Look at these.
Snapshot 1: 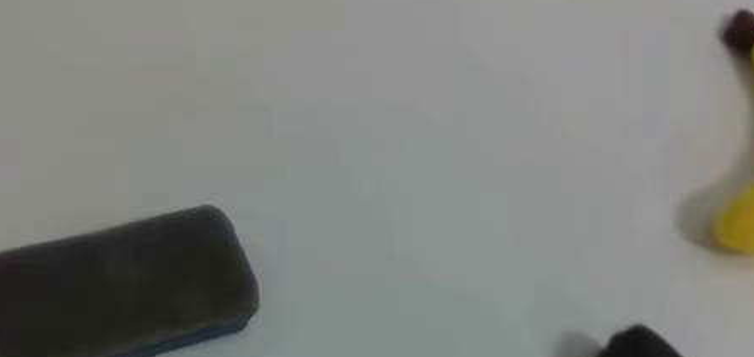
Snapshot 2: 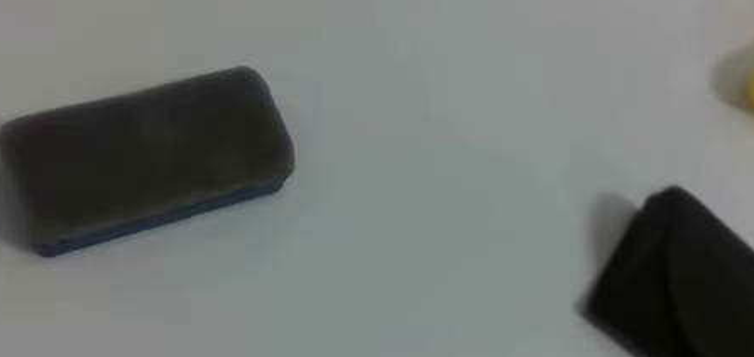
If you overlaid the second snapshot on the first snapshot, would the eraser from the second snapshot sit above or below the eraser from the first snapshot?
Above.

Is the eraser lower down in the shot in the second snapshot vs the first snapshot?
No.

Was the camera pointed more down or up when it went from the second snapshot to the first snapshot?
Up.

